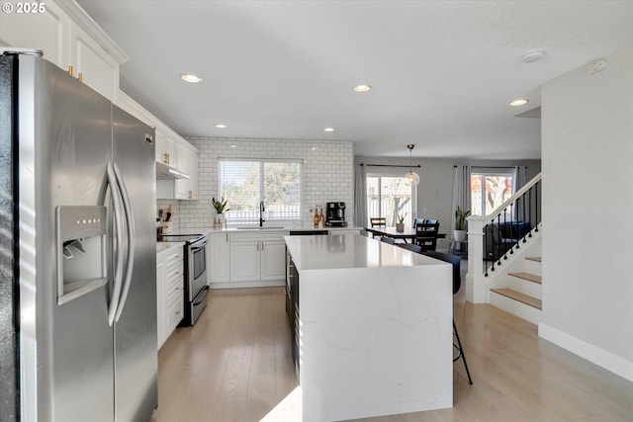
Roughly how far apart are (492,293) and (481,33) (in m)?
3.05

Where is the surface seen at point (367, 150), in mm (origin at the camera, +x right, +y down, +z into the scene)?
(1103, -1306, 6348)

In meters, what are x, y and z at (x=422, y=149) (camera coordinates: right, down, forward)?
(2.27, -1.31, 6.27)

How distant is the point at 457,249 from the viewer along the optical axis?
7340 mm

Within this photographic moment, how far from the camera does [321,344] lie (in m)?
1.67

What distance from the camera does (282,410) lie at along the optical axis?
5.87 ft

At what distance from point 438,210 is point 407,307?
6478mm

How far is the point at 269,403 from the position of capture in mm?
1858

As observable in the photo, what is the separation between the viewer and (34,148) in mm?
880

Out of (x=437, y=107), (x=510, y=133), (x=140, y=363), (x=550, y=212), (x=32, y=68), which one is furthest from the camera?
(x=510, y=133)

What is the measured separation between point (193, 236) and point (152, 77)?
5.87 ft

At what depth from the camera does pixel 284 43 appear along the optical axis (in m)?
2.06

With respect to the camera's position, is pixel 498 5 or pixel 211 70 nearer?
pixel 498 5

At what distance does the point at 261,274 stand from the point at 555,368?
3531 millimetres

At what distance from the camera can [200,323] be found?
3.17 metres

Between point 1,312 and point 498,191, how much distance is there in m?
9.33

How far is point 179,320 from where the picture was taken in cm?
302

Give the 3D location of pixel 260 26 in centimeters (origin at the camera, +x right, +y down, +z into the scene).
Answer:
(-35, -117, 185)

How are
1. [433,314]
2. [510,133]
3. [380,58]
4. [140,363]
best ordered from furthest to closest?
[510,133] > [380,58] > [433,314] > [140,363]

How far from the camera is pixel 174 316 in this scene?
2840mm

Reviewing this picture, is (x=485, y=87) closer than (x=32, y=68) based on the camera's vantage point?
No

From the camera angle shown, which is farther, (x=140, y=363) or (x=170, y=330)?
(x=170, y=330)

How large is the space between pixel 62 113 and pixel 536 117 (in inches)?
185
